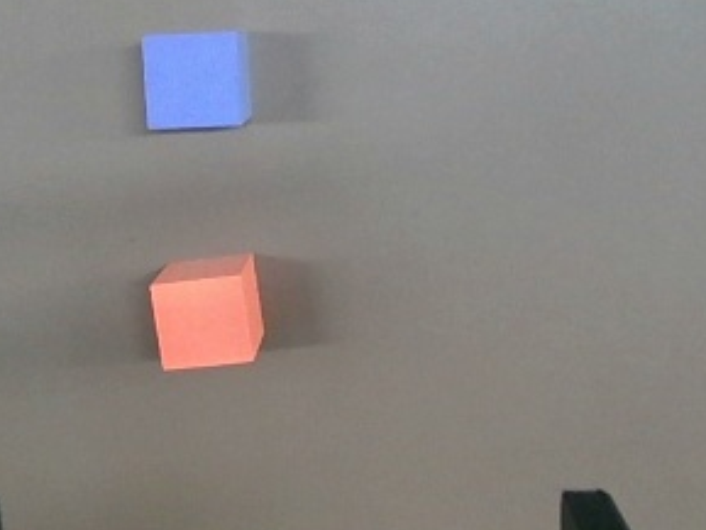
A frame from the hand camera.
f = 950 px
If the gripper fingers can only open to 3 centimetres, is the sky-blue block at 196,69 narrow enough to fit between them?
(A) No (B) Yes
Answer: A
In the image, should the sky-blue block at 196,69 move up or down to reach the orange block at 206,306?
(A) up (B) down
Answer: B
